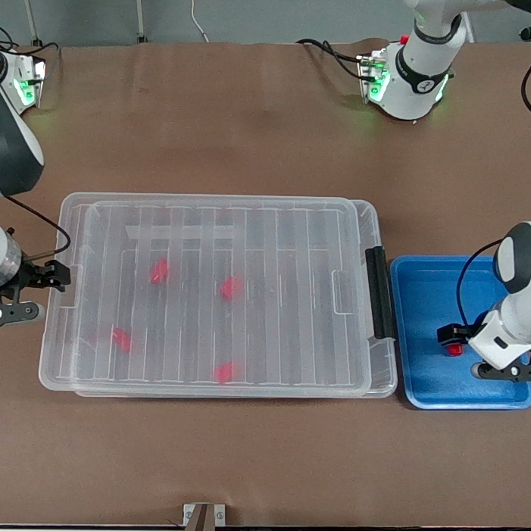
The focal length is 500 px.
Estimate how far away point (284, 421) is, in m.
1.028
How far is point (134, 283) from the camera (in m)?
0.934
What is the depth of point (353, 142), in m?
1.269
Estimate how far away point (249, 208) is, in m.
1.001
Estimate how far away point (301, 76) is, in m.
1.345
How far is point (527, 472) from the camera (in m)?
0.986
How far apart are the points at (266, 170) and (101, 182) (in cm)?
41.2
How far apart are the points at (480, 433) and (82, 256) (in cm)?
87.6
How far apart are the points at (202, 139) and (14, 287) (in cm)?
71.3
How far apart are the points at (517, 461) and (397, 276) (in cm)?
43.2
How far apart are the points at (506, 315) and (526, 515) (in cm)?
46.4
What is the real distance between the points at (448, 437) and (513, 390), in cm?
17.6
